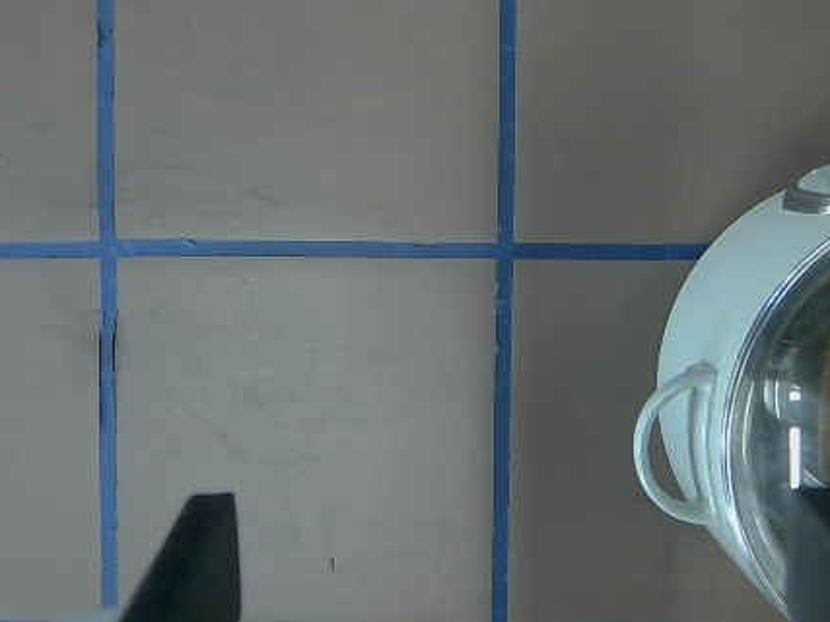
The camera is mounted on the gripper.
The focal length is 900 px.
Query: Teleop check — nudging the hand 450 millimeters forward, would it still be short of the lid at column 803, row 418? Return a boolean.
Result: False
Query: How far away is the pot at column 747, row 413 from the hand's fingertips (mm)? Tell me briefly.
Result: approx 288 millimeters
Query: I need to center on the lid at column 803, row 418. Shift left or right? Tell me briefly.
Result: Right!
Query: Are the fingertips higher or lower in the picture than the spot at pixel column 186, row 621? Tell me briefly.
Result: The fingertips are higher in the picture.
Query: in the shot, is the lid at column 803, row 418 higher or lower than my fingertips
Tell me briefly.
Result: In the shot, the lid at column 803, row 418 appears higher than the fingertips.
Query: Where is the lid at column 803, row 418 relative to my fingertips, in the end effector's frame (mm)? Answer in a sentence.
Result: It's 196 millimeters right, 109 millimeters down and 337 millimeters forward.
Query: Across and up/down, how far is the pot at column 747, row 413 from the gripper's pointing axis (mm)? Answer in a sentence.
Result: The alignment correction needed for the pot at column 747, row 413 in gripper coordinates is 131 millimeters right and 73 millimeters down.
